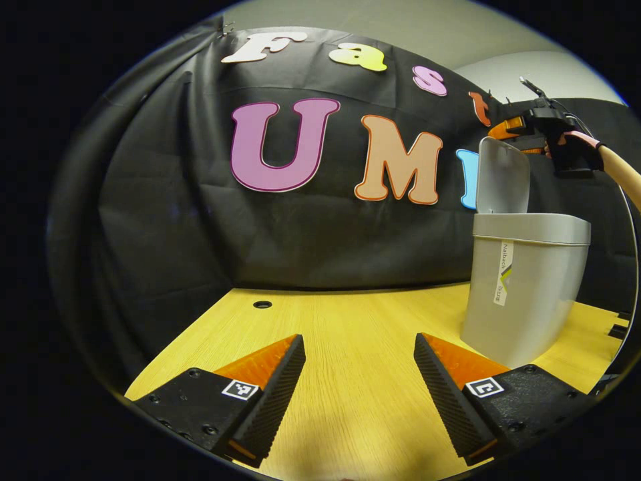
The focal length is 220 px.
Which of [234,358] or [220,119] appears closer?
[234,358]

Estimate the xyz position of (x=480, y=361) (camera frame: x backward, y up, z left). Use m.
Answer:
(-0.076, -0.080, -0.088)

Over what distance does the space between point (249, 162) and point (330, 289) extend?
0.487m

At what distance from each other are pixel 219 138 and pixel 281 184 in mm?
267

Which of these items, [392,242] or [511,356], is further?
[392,242]

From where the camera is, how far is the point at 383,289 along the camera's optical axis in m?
0.667

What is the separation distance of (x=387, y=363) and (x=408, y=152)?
659 millimetres

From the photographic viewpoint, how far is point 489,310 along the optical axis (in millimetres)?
243

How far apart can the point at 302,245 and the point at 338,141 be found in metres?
0.353

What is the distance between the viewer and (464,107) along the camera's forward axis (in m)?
0.621

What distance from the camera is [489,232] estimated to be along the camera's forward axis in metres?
0.258

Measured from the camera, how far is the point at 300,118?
532 millimetres

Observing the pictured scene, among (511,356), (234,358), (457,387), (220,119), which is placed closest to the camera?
(457,387)

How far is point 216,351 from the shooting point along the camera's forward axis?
1.001 ft

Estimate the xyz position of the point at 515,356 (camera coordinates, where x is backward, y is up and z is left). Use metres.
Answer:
(-0.165, -0.197, -0.277)

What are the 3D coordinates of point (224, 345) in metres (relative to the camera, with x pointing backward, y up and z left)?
(-0.332, -0.219, 0.195)

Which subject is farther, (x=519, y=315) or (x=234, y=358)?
(x=234, y=358)

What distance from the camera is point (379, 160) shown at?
580mm

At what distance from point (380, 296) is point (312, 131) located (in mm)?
591

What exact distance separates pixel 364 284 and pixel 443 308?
0.822 ft

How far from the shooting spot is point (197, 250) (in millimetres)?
561

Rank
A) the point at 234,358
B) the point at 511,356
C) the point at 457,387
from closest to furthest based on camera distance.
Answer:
the point at 457,387 → the point at 511,356 → the point at 234,358

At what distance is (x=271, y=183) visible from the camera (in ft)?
1.801
